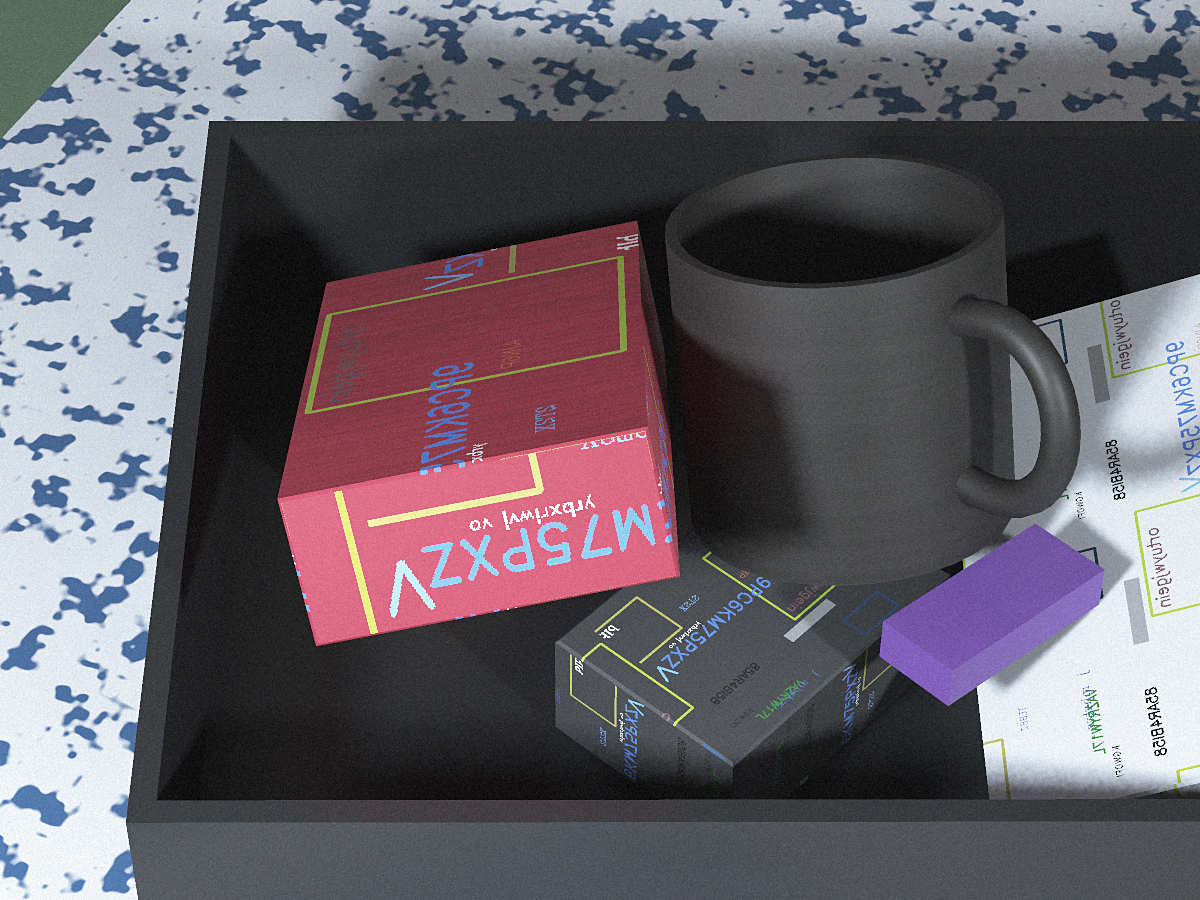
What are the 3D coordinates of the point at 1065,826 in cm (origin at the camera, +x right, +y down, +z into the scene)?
(11.2, 9.1, 78.8)

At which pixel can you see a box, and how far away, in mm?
(482,437), 793 mm

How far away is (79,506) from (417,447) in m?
0.20

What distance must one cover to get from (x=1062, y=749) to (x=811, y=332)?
5.00 inches

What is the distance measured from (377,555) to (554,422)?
5.4 cm

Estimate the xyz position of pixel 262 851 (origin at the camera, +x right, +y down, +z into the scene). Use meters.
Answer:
(-0.082, 0.097, 0.793)

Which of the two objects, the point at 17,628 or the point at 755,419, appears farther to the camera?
the point at 17,628

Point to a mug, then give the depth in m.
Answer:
[858,372], 0.824 m

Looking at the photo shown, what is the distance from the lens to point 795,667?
2.840 feet

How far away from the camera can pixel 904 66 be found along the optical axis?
1103mm

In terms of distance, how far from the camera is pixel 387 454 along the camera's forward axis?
79.6cm

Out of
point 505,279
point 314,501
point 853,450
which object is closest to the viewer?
point 314,501

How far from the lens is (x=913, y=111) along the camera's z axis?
1087mm

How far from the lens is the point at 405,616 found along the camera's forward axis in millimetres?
794

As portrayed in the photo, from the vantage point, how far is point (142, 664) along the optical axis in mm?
917

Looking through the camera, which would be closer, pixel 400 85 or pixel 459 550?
pixel 459 550

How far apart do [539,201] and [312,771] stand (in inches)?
7.71

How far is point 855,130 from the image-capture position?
3.163 ft

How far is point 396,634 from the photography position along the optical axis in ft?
3.02
